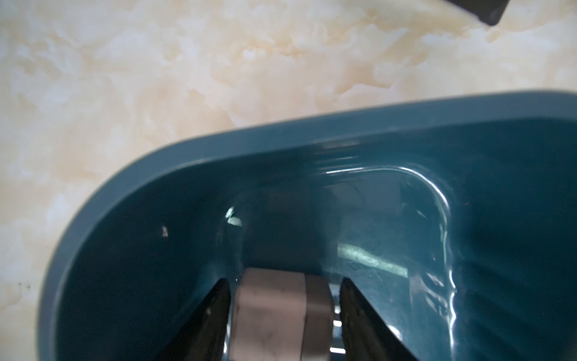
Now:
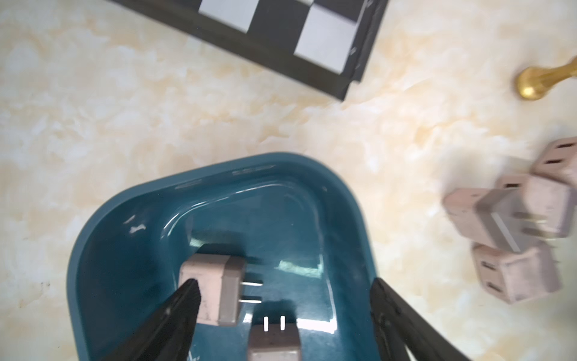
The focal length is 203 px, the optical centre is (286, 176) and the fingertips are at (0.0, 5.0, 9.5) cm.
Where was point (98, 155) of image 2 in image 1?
[86, 101]
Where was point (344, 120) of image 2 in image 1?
[491, 61]
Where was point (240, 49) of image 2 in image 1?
out of view
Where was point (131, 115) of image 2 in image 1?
[134, 38]
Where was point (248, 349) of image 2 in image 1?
out of view
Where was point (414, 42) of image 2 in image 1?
out of view
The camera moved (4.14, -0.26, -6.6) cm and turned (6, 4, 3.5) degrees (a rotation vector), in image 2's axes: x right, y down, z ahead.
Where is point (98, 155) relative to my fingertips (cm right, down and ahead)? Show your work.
In image 1: (86, 101)
Lens distortion: small
Corrected for the turn = (86, 101) rotated by (-6, -4, -3.5) degrees = (59, 133)
Parallax in x = 59 − 98 = -39 px
Pixels from centre = 59 − 286 = -227 px
Depth = (focal length × move right − pixels from centre × move ahead) / parallax = (203 × 4.14 − (-227) × (-6.6)) / (-39) = (840.42 − 1498.2) / (-39) = -657.78 / (-39) = 16.9 cm
Right of the camera = (x − centre x) × depth / focal length = (98 − 286) × 16.9 / 203 = -15.7 cm
Down from the camera = (y − centre y) × depth / focal length = (155 − 176) × 16.9 / 203 = -1.7 cm
Offset = (right, down, depth) − fingertips = (-15.7, -1.7, 16.9) − (0.0, 5.0, 9.5) = (-15.7, -6.7, 7.4) cm
Is that point where the fingertips would close? no
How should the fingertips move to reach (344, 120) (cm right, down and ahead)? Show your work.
In image 1: (491, 61)
Lens distortion: small
Corrected for the turn = (491, 61) rotated by (-6, -4, -3.5) degrees = (449, 83)
Parallax in x = 449 − 344 = 105 px
Pixels from centre = 449 − 286 = 163 px
Depth = (focal length × move right − pixels from centre × move ahead) / parallax = (203 × 4.14 − 163 × (-6.6)) / 105 = (840.42 − (-1075.8)) / 105 = 1916.22 / 105 = 18.2 cm
Right of the camera ≈ 5.3 cm
Down from the camera ≈ -4.7 cm
Offset = (right, down, depth) − fingertips = (5.3, -4.7, 18.2) − (0.0, 5.0, 9.5) = (5.3, -9.7, 8.7) cm
Is that point where the fingertips would close? no
